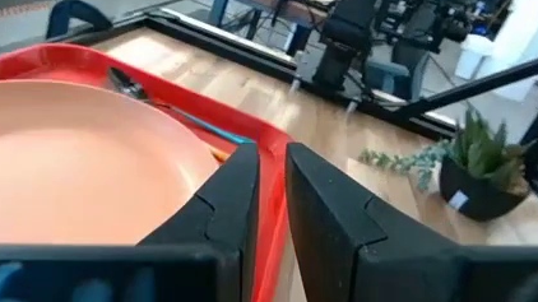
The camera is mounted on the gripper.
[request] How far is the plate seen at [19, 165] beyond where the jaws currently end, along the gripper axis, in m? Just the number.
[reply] 0.199
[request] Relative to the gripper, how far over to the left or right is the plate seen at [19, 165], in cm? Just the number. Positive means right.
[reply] -19.1
